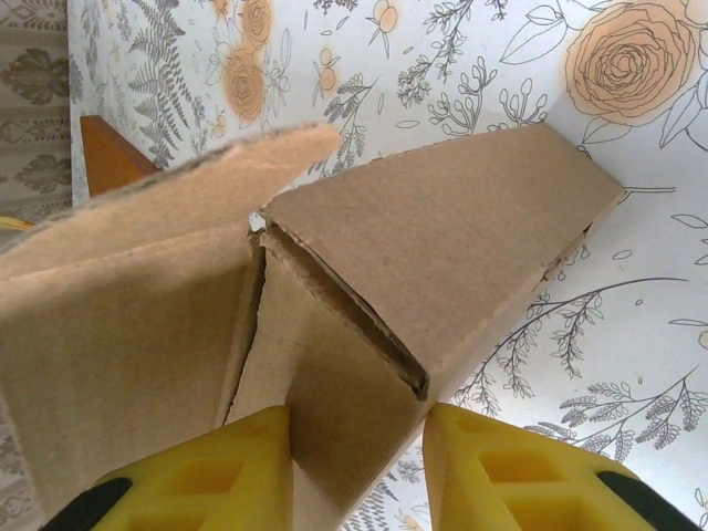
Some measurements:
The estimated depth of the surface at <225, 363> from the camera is 10 centimeters.
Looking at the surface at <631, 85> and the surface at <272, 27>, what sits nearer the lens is the surface at <631, 85>.
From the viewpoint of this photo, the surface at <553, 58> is 16 centimeters away.
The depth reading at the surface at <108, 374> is 7 centimeters.
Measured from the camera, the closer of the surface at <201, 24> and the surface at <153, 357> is the surface at <153, 357>.
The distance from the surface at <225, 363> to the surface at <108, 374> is 3 centimeters.
